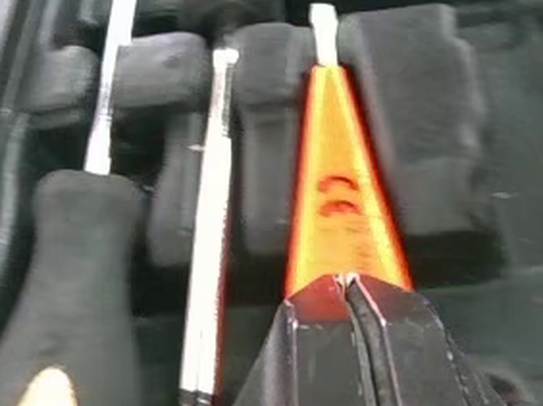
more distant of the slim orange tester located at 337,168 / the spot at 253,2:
spot at 253,2
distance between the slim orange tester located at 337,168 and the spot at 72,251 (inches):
1.6
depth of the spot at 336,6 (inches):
6.2
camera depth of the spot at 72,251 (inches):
4.3
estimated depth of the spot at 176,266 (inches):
4.4
